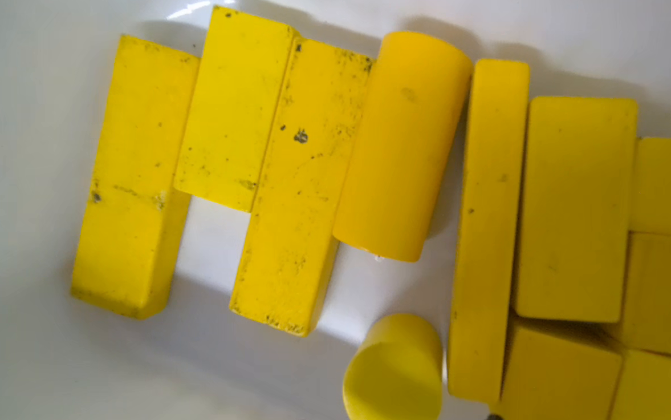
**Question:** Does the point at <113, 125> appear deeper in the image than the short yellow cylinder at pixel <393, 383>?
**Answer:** Yes

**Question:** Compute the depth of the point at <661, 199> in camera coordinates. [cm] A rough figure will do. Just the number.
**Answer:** 9

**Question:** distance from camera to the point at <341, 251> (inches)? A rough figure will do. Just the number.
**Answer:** 6

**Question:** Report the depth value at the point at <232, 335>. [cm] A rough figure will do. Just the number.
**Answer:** 15

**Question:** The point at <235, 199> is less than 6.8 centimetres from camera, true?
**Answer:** No

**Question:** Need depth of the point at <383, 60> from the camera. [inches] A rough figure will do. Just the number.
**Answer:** 5

